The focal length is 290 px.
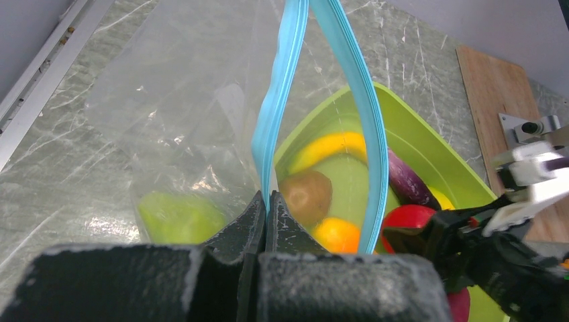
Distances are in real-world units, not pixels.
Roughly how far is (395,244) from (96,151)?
1.213 ft

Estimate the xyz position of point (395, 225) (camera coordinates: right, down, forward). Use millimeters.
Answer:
(144, 81, 371)

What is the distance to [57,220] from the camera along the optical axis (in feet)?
0.984

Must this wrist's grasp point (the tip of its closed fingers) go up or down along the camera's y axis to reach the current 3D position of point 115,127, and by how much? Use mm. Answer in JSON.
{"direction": "up", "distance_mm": 61}

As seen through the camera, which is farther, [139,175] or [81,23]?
[81,23]

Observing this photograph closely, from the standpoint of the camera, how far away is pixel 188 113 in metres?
0.388

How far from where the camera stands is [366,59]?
1.826ft

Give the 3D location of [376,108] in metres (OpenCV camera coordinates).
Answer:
(0.043, -0.025, 0.135)

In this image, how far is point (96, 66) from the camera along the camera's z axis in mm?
369

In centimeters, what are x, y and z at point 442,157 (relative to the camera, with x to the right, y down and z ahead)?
(24.5, -0.8, 44.4)

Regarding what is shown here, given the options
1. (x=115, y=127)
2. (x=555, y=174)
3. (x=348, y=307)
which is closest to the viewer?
(x=348, y=307)

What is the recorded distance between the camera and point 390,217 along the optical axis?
388 mm

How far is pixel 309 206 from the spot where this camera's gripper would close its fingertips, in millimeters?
203

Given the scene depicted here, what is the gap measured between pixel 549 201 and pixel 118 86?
46.4cm

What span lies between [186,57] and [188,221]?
0.849ft

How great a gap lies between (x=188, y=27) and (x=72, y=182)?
0.274 metres

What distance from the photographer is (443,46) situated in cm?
66.6

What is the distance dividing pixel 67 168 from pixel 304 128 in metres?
0.274

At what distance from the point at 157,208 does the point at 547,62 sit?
3.073ft

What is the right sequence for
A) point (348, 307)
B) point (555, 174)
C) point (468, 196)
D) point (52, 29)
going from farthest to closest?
point (468, 196)
point (52, 29)
point (555, 174)
point (348, 307)

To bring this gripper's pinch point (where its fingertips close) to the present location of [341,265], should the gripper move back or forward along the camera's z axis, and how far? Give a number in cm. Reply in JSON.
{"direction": "back", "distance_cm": 11.6}

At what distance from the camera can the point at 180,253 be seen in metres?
0.034

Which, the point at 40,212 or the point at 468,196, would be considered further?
the point at 468,196

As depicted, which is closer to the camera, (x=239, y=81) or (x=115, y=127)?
(x=115, y=127)

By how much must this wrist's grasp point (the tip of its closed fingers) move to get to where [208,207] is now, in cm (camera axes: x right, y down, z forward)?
(-7.3, 2.9, 15.3)

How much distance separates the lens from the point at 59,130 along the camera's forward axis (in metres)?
0.329

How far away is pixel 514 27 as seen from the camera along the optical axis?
65.2 cm
